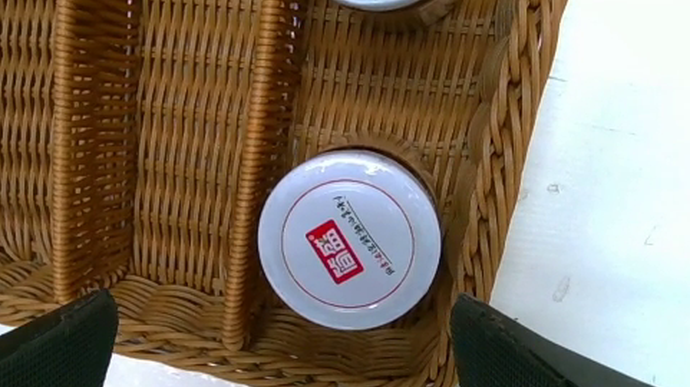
What would you say the width of the jar @ (349, 228) is? Tell me briefly.
Something like 60 millimetres.
Between the wicker tray @ (99, 69) and the jar @ (349, 228), what's the distance? Tell me briefly.
About 151 millimetres, straight-line.
hey which is further back, the jar @ (349, 228) or the wicker tray @ (99, 69)
Answer in a sentence.
The wicker tray is further.
